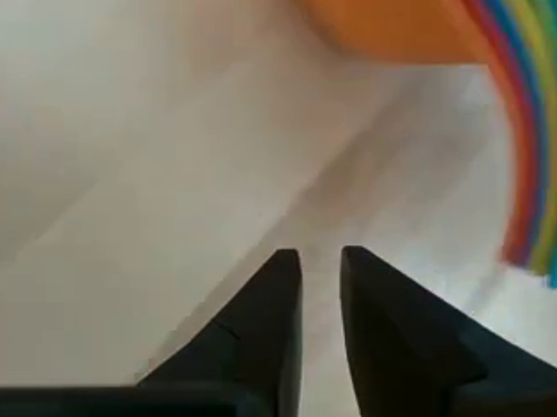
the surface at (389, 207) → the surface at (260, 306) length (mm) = 116
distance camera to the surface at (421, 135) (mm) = 193
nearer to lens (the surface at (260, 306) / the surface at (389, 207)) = surface at (260, 306)
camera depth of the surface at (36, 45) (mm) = 110
